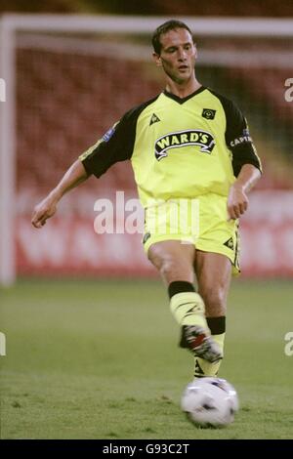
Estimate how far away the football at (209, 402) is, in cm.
945.3
